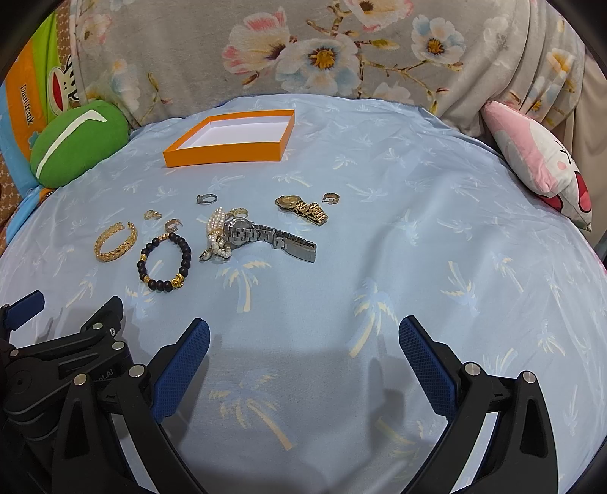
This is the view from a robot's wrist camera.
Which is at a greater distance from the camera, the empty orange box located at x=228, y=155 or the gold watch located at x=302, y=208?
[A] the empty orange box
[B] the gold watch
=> [A] the empty orange box
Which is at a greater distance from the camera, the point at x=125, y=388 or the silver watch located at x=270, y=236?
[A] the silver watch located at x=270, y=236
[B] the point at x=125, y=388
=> [A] the silver watch located at x=270, y=236
